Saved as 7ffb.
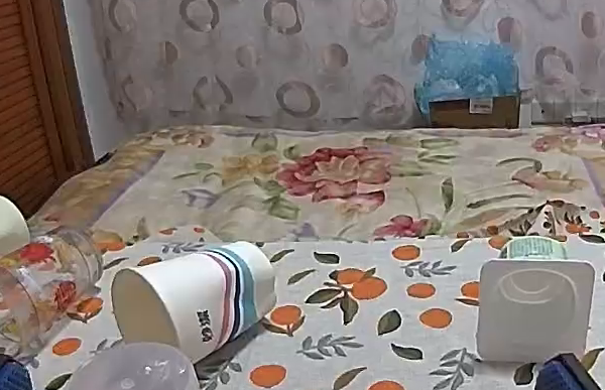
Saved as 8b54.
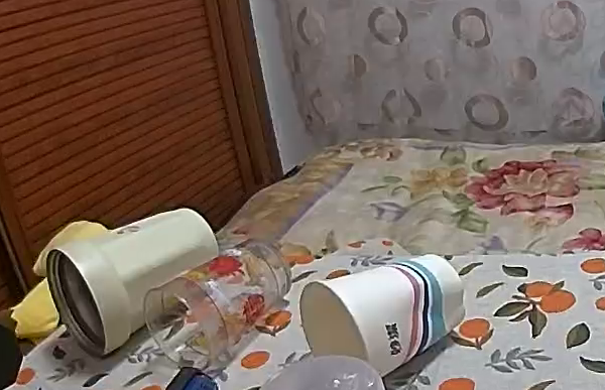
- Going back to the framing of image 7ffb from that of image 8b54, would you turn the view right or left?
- Right
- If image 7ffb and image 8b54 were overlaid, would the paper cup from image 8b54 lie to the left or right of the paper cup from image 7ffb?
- Right
